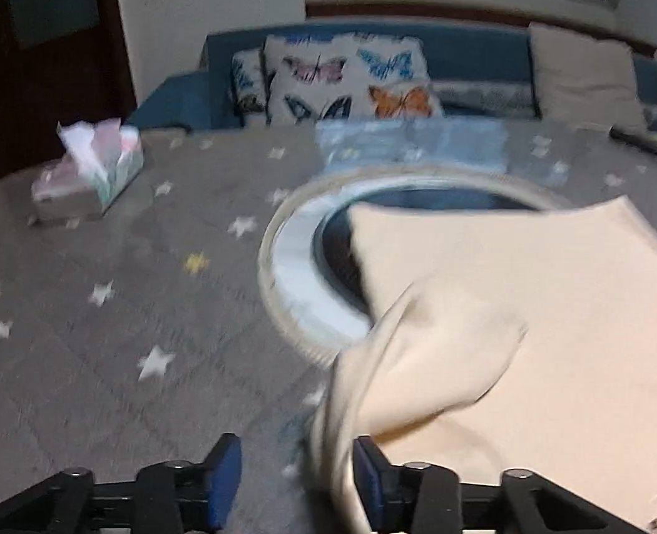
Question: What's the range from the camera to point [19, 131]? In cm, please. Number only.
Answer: 193.4

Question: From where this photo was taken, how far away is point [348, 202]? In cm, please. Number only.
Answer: 43.2

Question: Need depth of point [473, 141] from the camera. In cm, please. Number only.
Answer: 56.8

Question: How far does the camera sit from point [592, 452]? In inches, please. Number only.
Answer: 7.9

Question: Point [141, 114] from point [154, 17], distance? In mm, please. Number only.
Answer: 786

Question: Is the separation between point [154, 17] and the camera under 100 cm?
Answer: No

